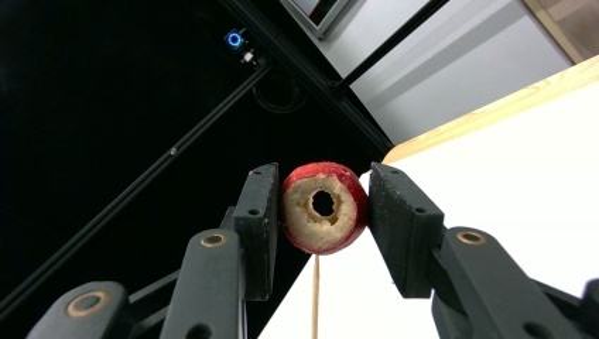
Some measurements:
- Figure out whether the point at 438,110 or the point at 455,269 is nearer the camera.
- the point at 455,269
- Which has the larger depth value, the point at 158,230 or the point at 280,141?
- the point at 280,141
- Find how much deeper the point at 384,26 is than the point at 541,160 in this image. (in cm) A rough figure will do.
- about 117cm
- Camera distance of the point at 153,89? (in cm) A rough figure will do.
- about 123cm
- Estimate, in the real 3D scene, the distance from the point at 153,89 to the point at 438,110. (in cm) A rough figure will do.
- about 132cm
